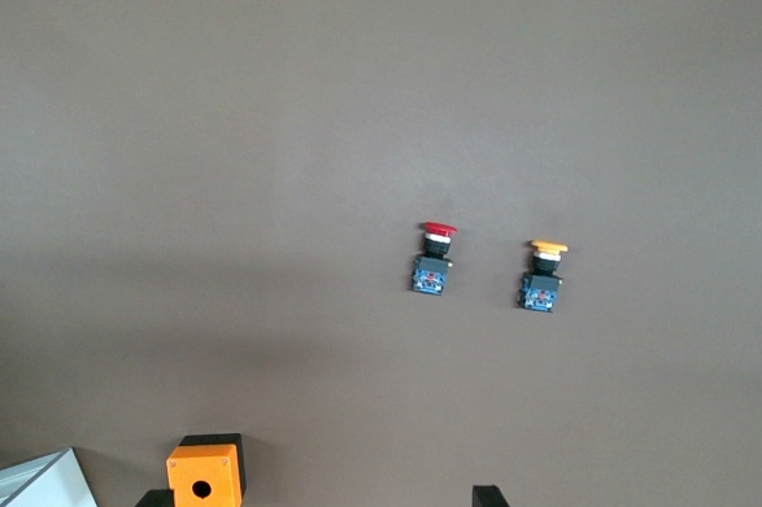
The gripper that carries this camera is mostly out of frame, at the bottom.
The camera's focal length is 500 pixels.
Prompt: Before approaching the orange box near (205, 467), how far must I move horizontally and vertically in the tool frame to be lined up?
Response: Left 15.5 cm / down 15.7 cm

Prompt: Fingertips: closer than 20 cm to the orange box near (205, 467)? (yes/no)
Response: No

